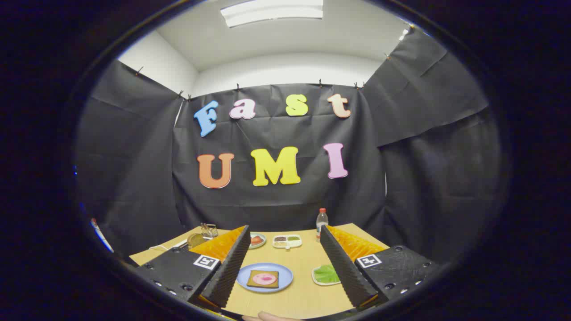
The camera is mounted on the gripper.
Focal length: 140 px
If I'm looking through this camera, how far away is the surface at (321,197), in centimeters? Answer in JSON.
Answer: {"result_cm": 105.6}
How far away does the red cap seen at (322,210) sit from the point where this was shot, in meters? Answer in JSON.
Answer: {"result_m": 0.698}
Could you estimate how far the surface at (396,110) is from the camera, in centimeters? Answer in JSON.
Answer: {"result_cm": 79.5}
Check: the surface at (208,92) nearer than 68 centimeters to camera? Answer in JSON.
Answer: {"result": false}
